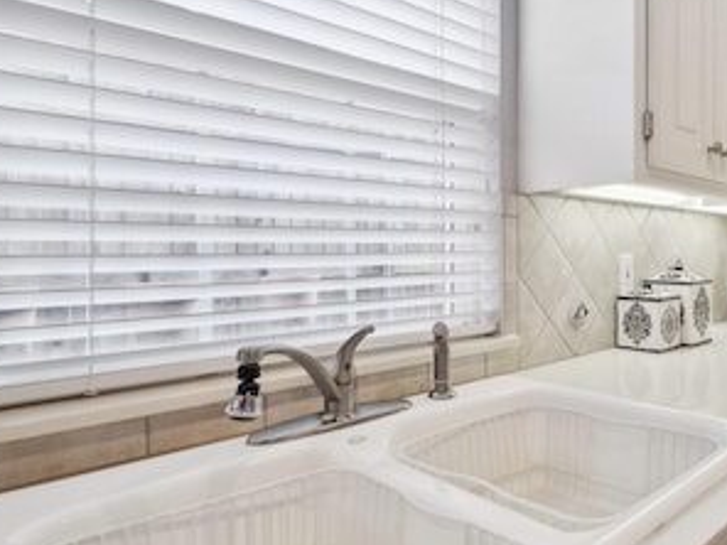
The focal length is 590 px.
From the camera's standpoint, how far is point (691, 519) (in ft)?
1.90

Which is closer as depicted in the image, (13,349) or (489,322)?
(13,349)

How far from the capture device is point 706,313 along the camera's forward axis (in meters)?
1.59

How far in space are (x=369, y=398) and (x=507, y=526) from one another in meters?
0.56

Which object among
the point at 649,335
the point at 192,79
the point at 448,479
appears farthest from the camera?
the point at 649,335

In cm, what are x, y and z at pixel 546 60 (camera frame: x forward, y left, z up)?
(131, -44, 50)

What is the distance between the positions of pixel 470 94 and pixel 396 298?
19.6 inches

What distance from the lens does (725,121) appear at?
4.44ft

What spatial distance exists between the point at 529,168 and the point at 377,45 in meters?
0.46

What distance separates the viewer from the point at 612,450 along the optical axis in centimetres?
101

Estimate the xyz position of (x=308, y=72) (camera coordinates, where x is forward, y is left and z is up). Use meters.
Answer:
(1.08, 0.08, 0.35)

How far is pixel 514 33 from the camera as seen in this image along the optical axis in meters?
1.38

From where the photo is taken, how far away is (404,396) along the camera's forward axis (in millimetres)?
1164

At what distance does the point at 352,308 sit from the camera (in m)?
1.15

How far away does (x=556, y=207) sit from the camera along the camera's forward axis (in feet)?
4.75

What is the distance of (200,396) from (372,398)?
0.31m

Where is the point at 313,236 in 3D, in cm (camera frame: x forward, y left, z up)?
(110, 7, 7)

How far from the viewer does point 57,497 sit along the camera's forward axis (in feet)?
2.65

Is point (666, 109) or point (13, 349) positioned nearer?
point (13, 349)

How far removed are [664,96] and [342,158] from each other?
71 cm

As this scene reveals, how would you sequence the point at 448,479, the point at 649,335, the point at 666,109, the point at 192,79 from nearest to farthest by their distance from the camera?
1. the point at 448,479
2. the point at 192,79
3. the point at 666,109
4. the point at 649,335

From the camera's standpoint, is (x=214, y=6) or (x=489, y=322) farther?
(x=489, y=322)

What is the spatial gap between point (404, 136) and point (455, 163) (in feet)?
0.51
